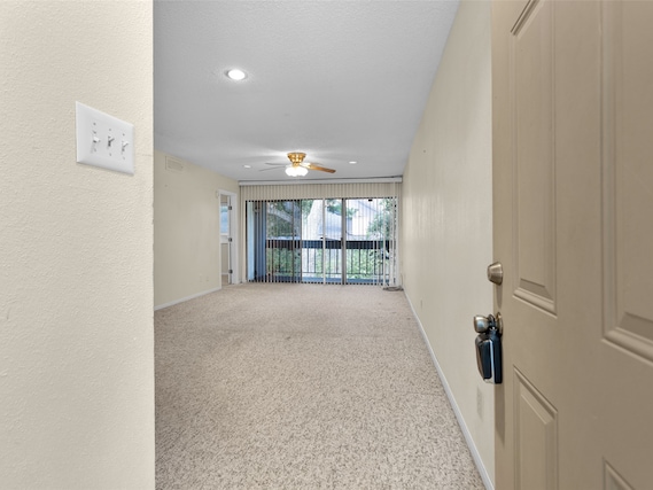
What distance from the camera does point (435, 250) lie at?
2587 mm

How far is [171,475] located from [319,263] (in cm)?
618

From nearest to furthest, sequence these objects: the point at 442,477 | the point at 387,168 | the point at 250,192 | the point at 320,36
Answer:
the point at 442,477
the point at 320,36
the point at 387,168
the point at 250,192

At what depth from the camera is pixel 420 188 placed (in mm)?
3536

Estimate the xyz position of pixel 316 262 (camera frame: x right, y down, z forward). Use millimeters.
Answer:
(-255, 412, 7570)

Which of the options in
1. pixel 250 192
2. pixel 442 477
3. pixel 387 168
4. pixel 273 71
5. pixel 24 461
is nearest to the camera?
pixel 24 461

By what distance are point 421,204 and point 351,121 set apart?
3.97 ft

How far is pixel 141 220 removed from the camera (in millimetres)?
819

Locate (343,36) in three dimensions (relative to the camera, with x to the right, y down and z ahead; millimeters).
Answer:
(107, -1329, 2015)

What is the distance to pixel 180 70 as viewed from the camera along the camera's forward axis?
7.93ft

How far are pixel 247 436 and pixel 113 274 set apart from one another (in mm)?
1365

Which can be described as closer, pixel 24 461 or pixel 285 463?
pixel 24 461

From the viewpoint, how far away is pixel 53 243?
2.02ft

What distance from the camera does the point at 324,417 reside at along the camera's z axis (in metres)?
1.89

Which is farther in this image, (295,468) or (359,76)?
(359,76)

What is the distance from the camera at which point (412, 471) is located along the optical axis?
1473 mm

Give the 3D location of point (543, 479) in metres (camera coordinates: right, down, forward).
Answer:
(0.39, 0.42, 0.58)

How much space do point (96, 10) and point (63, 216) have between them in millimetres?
480

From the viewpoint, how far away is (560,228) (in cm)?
52

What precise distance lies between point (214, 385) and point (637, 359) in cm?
242

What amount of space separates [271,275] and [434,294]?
549 cm

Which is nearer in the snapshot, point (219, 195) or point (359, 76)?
point (359, 76)

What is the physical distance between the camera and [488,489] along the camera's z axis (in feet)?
4.36
